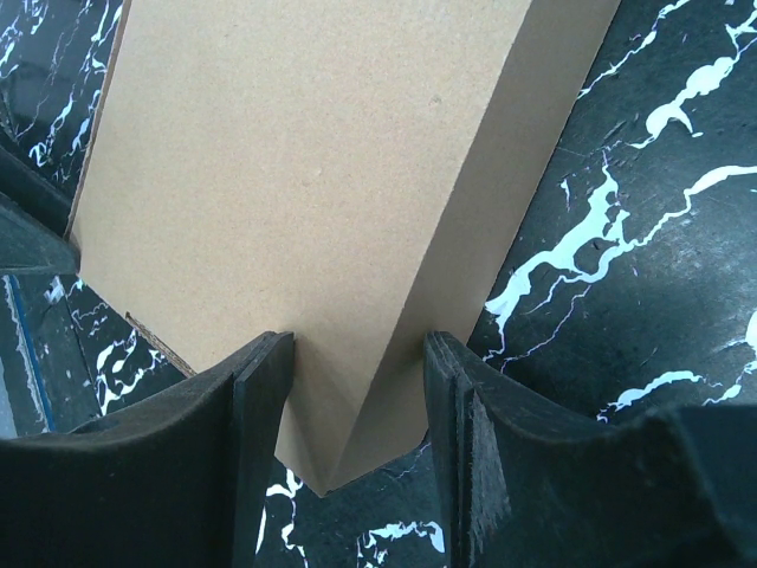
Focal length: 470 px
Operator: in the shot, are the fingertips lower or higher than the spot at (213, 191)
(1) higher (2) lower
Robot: 2
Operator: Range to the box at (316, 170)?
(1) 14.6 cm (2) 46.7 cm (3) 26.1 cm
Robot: 1
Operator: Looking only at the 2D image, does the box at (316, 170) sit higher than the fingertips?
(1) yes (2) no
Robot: 1
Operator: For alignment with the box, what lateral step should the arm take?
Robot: left 1.1 cm
